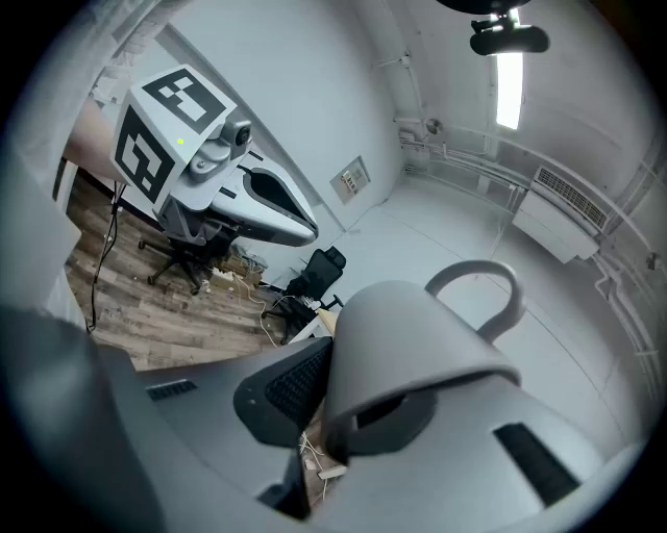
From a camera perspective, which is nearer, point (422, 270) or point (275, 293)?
point (422, 270)

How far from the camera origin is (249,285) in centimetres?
166.3

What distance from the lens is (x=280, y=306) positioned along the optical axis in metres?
1.90

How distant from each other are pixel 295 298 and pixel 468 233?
85.09 inches

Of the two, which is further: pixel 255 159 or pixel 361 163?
pixel 361 163

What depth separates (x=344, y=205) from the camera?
2059mm

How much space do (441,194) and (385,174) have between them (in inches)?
34.55

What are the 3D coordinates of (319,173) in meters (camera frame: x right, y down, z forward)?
(-0.181, -1.010, 1.609)

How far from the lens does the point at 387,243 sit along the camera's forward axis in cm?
206.3

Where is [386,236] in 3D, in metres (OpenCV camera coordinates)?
(0.700, -0.372, 2.107)

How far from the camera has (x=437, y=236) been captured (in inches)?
68.81

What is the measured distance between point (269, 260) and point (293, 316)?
77.3 centimetres

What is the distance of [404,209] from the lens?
2.13 meters

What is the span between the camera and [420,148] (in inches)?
66.96

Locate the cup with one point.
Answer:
[417, 334]

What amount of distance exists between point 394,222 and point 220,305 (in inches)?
91.00

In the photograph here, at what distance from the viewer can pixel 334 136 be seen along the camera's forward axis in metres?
1.43

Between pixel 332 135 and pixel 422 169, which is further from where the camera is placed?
pixel 422 169
